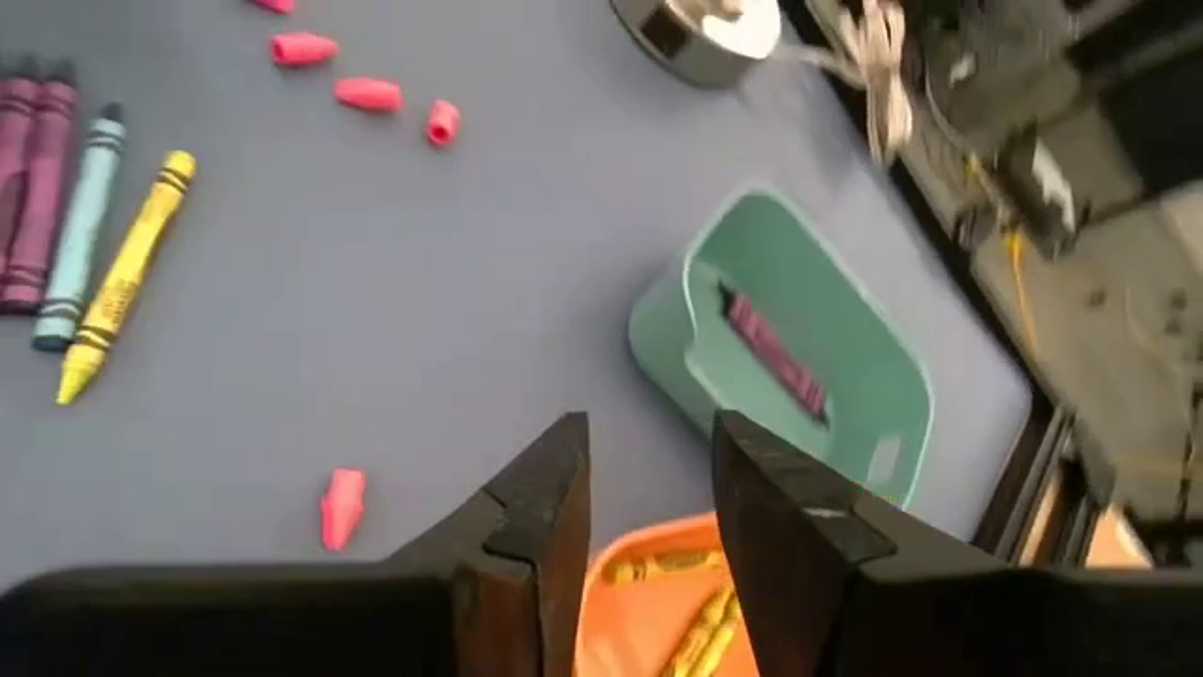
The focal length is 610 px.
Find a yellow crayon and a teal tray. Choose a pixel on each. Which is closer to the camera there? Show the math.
Yellow crayon: at (123, 281), depth ≈ 19.2 cm
Teal tray: at (758, 252), depth ≈ 32.5 cm
Comparison: 19.2 < 32.5
Answer: yellow crayon
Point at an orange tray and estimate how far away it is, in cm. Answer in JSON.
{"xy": [636, 614], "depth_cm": 25.2}
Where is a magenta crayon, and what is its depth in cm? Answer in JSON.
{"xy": [44, 141], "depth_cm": 19.4}
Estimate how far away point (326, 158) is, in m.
0.249
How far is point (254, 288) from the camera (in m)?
0.219
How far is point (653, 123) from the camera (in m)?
0.366
